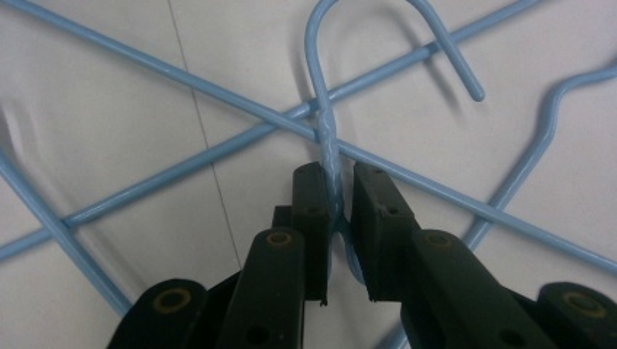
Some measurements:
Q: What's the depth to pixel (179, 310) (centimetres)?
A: About 5.1 centimetres from the camera.
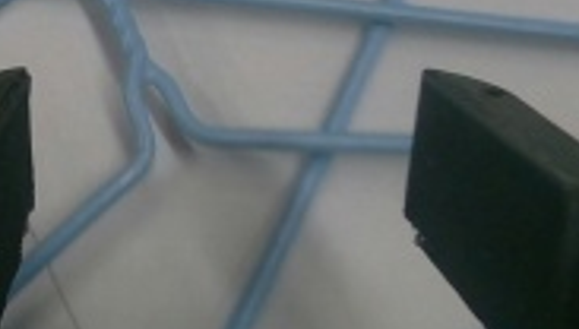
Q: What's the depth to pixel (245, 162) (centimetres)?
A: About 15.5 centimetres from the camera.
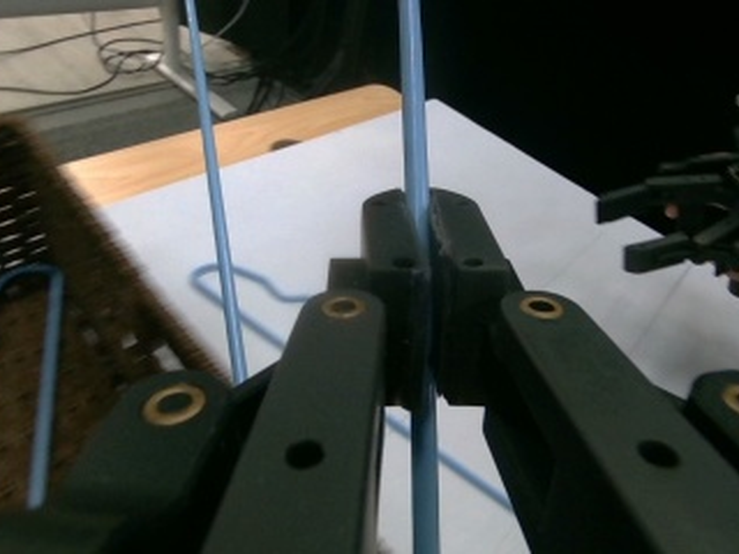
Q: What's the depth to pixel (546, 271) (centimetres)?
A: About 48.4 centimetres from the camera.
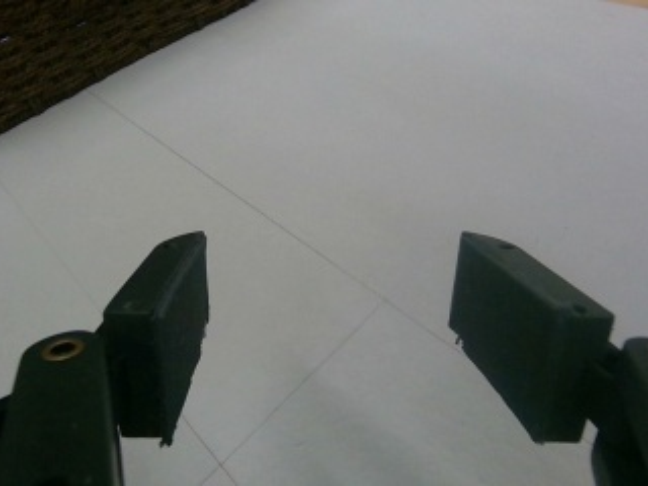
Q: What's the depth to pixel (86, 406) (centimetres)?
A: About 5.4 centimetres from the camera.
